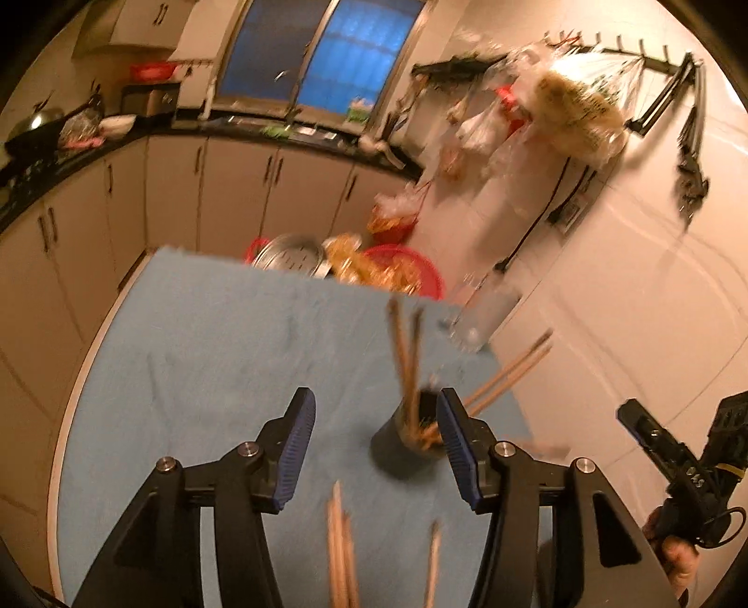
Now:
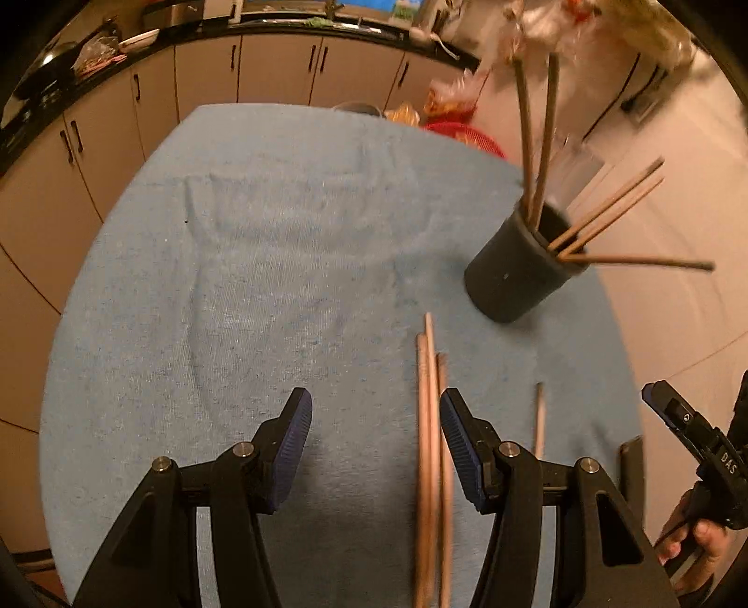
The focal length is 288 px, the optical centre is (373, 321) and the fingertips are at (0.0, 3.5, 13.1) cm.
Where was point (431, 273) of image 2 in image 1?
[341, 449]
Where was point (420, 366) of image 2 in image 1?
[328, 524]
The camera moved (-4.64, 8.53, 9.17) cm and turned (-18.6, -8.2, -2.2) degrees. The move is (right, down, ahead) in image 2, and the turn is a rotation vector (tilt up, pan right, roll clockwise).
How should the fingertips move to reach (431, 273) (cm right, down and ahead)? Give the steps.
Match in image 1: (341, 449)
Lens distortion: too large to triangulate
Depth ≈ 25.6 cm
Right of the camera = (x - centre x) * depth / focal length = (431 - 373) * 25.6 / 288 = 5.2 cm
Down from the camera = (y - centre y) * depth / focal length = (273 - 321) * 25.6 / 288 = -4.3 cm
From the fingertips = (right, down, depth) - fingertips = (5.2, -4.3, 25.6) - (0.0, 3.5, 13.1) = (5.2, -7.8, 12.5) cm
Between the fingers? no
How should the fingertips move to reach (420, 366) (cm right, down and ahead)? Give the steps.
Match in image 1: (328, 524)
Lens distortion: too large to triangulate
Depth ≈ 20.8 cm
Right of the camera = (x - centre x) * depth / focal length = (420 - 373) * 20.8 / 288 = 3.4 cm
Down from the camera = (y - centre y) * depth / focal length = (366 - 321) * 20.8 / 288 = 3.2 cm
From the fingertips = (right, down, depth) - fingertips = (3.4, 3.2, 20.8) - (0.0, 3.5, 13.1) = (3.4, -0.3, 7.7) cm
Between the fingers? no
